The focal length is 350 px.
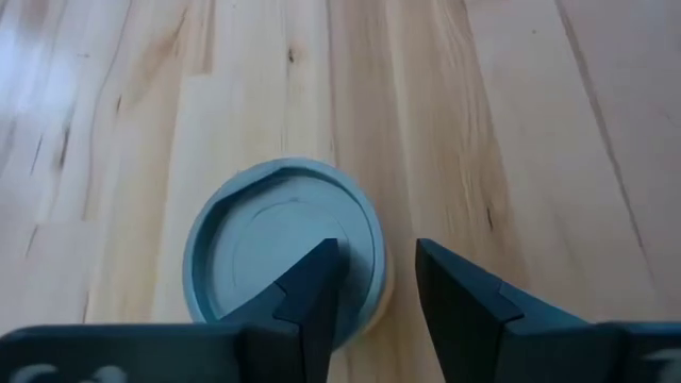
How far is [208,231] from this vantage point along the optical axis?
0.122 metres

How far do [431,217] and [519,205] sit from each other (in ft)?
0.126

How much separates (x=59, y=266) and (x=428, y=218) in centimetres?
20.4

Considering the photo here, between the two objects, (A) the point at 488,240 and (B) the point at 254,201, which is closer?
(B) the point at 254,201

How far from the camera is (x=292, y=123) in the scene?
0.621ft

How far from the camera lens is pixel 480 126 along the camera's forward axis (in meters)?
0.166

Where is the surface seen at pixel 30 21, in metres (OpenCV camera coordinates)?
(-0.249, -0.138, 0.272)

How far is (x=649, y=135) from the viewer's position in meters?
0.149

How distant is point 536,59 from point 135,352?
19.9 centimetres

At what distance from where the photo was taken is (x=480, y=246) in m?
0.149

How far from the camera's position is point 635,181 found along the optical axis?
14.4 cm

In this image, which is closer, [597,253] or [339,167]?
[597,253]

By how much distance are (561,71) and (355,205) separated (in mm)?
130

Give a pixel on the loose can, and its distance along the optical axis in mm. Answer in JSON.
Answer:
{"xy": [283, 251], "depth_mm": 117}

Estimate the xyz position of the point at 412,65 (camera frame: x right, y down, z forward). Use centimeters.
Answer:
(3.7, -7.0, 18.5)

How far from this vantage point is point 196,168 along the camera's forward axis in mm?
193

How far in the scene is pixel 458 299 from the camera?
75 mm

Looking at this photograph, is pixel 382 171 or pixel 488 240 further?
pixel 382 171
